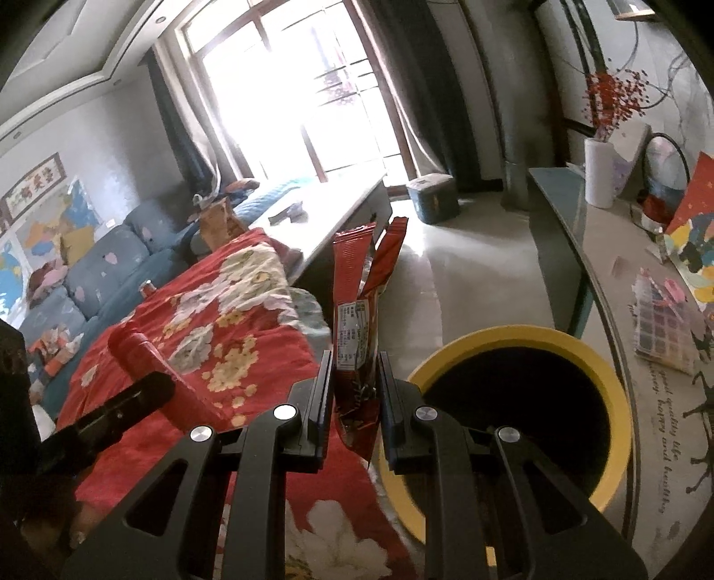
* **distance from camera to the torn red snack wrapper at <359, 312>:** 10 cm
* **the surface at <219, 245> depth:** 99 cm
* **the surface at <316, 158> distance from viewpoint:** 216 cm
